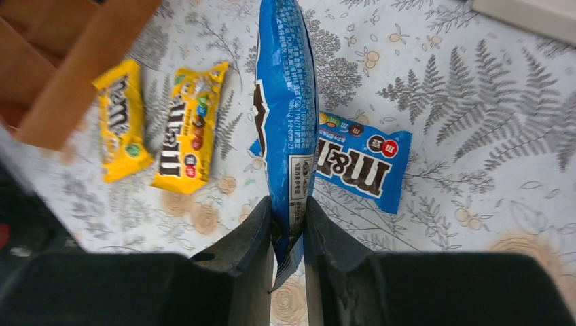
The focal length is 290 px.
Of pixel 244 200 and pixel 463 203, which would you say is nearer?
pixel 463 203

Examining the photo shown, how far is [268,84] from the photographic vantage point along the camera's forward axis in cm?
11.2

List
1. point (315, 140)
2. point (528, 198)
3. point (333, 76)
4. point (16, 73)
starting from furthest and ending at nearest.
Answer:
point (16, 73)
point (333, 76)
point (528, 198)
point (315, 140)

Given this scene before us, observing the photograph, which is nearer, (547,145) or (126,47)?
(547,145)

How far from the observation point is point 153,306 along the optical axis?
3.0cm

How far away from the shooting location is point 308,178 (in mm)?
117

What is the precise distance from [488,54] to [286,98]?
0.21 meters

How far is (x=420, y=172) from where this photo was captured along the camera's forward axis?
0.23 metres

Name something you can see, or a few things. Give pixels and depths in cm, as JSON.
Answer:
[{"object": "blue bag", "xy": [285, 102], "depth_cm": 10.9}]

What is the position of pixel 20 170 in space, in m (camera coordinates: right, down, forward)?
(-0.351, 0.005, 0.377)

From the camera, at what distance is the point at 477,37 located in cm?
23.4

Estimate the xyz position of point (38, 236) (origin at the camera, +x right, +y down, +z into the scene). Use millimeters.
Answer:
(-290, 81, 334)

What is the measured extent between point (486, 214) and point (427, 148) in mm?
63

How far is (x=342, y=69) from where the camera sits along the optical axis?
265mm

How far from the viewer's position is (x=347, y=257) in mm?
74

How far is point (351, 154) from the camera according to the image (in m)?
0.23

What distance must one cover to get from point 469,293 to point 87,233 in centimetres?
38.4

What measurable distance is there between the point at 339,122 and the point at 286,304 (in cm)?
15.4
